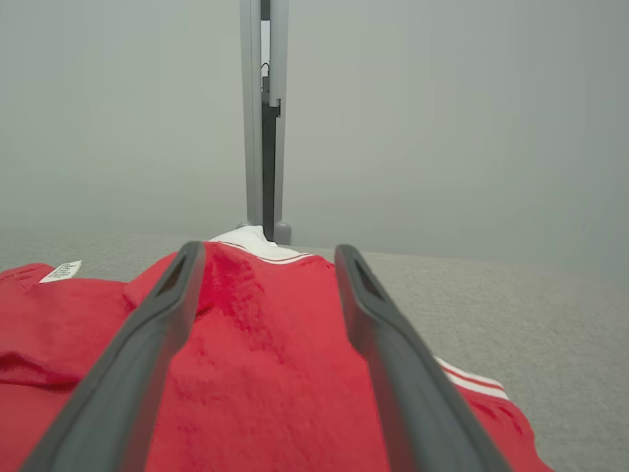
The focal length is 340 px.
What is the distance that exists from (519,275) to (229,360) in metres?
0.33

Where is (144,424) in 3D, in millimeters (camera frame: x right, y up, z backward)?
(-36, -40, -63)

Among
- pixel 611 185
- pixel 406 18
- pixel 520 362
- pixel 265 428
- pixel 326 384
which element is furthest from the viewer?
pixel 611 185

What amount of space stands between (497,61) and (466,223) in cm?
29.3

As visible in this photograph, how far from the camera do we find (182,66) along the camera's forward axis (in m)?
0.62

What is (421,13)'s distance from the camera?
598mm

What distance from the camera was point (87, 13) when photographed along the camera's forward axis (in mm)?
583

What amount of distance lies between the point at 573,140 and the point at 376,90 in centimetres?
37.3

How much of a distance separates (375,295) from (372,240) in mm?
669

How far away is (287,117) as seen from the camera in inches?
26.25

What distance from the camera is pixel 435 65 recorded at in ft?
2.05

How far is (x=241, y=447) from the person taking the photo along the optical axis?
159 mm

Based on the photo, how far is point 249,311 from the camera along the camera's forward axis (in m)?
0.24

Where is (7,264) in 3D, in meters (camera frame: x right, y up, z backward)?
(-0.339, -0.030, -0.322)

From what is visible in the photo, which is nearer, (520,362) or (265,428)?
(265,428)

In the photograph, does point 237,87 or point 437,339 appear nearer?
point 437,339

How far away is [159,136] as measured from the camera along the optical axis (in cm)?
66.8

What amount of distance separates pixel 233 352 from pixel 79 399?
0.536ft

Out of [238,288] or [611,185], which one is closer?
[238,288]

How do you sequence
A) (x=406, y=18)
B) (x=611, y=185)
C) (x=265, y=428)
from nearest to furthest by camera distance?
(x=265, y=428) < (x=406, y=18) < (x=611, y=185)

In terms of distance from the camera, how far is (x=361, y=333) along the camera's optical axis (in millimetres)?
86

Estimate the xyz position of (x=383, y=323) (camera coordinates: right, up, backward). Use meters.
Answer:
(0.017, -0.021, -0.082)

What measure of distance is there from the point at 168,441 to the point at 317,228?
60.5 centimetres
